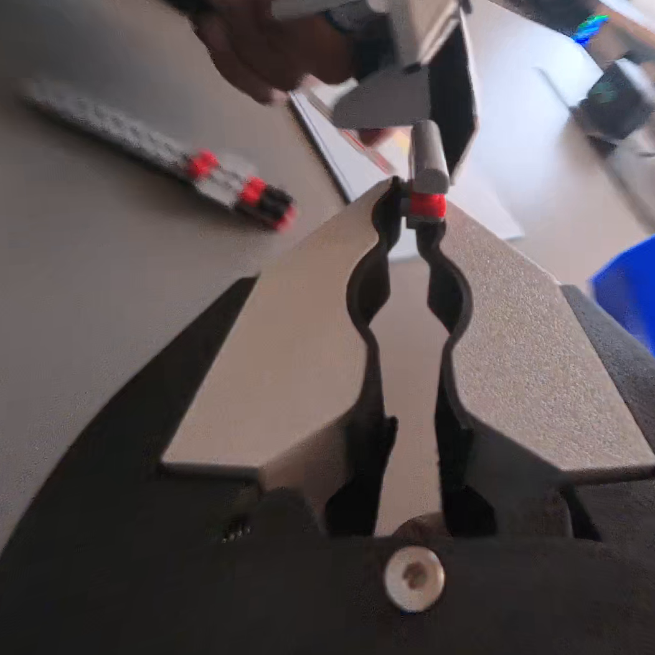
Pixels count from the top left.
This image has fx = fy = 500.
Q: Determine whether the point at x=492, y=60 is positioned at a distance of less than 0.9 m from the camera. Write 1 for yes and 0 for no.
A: 1
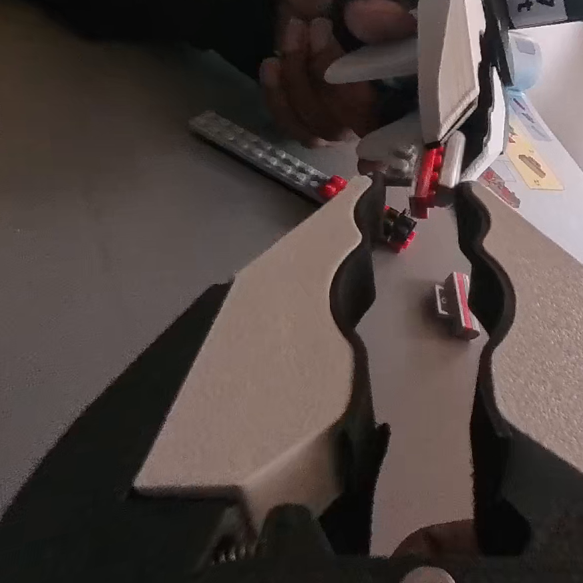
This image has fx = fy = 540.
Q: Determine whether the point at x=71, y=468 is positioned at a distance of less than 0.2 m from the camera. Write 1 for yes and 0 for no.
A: 1
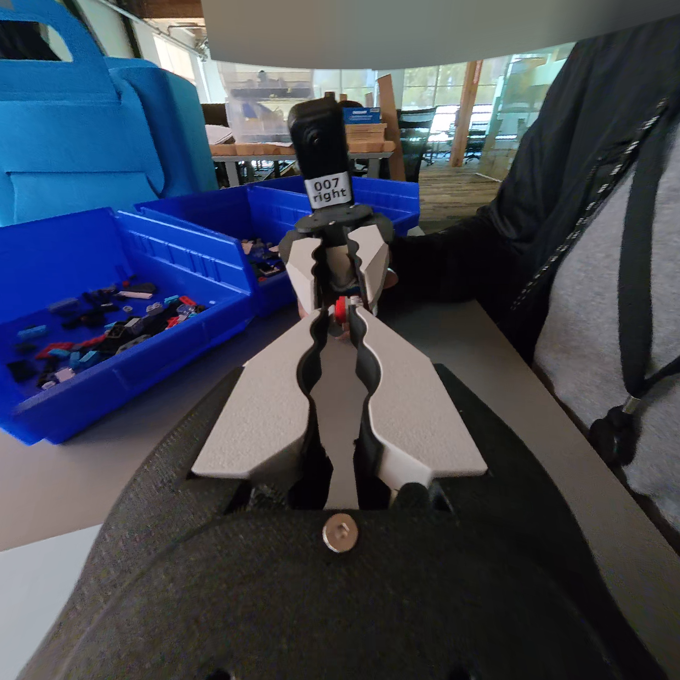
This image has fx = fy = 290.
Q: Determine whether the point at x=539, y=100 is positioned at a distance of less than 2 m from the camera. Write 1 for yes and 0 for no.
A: 0
